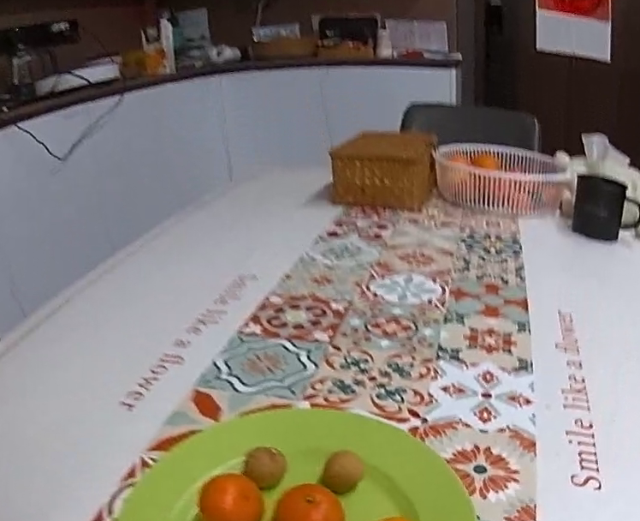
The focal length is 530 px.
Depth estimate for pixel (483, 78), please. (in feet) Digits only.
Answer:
6.9
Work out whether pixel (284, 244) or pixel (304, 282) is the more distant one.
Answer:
pixel (284, 244)
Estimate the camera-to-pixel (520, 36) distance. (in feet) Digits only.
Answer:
6.6
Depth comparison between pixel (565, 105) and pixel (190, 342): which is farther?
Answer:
pixel (565, 105)
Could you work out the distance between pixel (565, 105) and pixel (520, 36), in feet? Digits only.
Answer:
1.2
